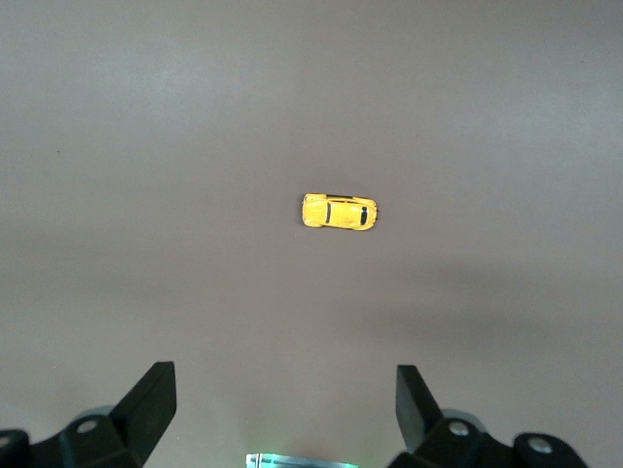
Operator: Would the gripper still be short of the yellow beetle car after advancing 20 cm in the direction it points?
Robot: Yes.
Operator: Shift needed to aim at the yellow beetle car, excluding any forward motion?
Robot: 7.2 cm right, 4.8 cm up.
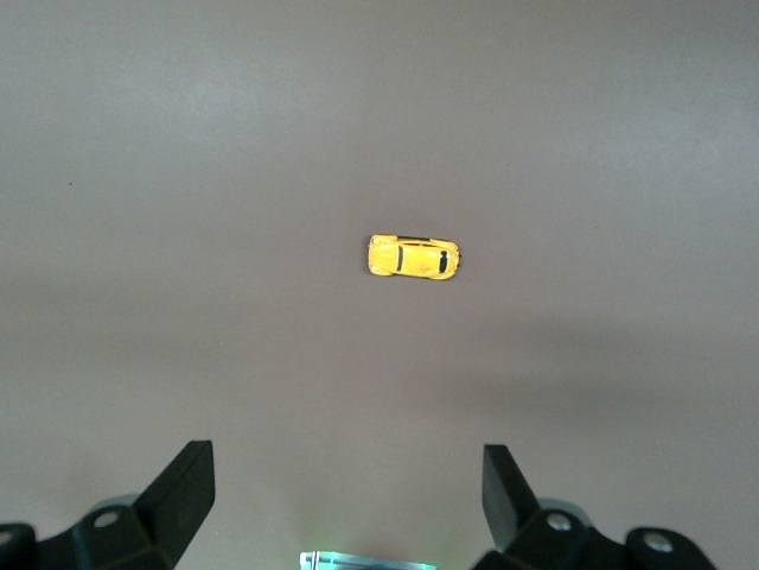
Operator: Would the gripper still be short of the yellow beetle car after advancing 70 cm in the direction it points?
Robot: No.
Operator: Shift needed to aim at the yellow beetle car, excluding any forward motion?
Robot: 4.2 cm right, 5.3 cm up.
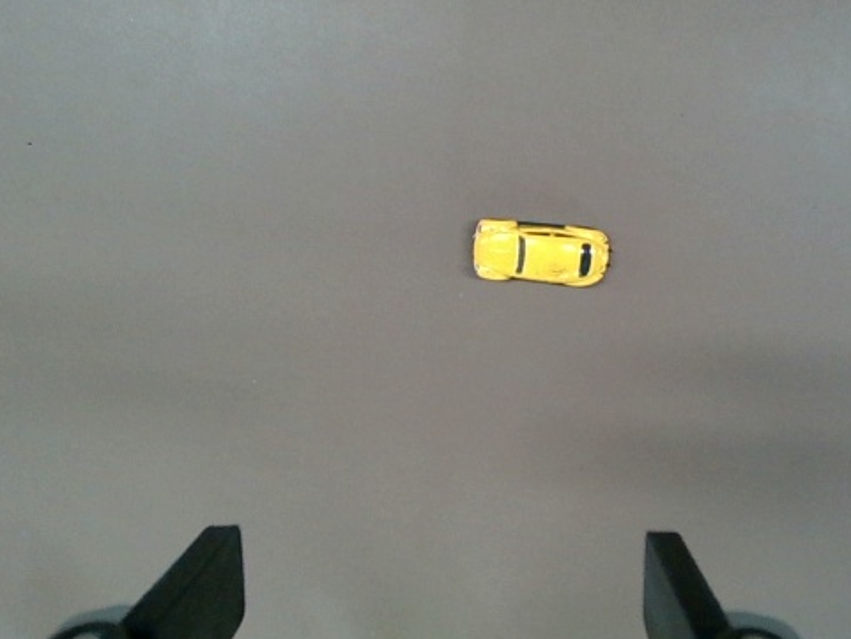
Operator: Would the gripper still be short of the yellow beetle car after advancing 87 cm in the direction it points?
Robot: No.
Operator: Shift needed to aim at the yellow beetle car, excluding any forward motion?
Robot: 6.0 cm right, 5.0 cm up.
